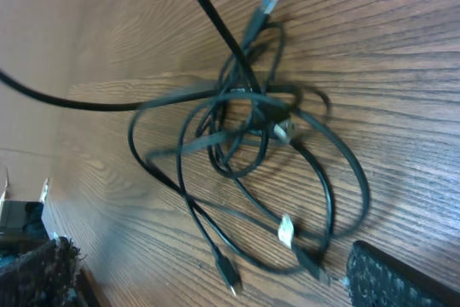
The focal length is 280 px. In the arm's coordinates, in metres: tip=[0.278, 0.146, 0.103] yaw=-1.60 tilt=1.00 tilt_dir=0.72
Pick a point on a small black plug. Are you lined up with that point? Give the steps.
Small black plug: at (228, 272)
Where the gripper would land if lowered vertically: (349, 238)
Offset right in the picture ~ -0.105 m
Offset up in the picture ~ -0.034 m
Picture right, in the arm's axes = (cos(yaw), sin(yaw)) = (cos(-1.60), sin(-1.60)) = (-0.029, -1.000)
Picture up, in the arm's axes = (-sin(yaw), cos(yaw)) = (1.000, -0.029)
Move = offset right * picture right + offset up * picture up = -0.105 * (-0.029, -1.000) + (-0.034) * (1.000, -0.029) = (-0.031, 0.106) m
New position = tip + move = (0.278, 0.146) + (-0.031, 0.106) = (0.247, 0.252) m
Length of the move = sqrt((-0.031)**2 + 0.106**2) = 0.110 m
Lined up (within 0.02 m)? 0.110 >= 0.02, so no
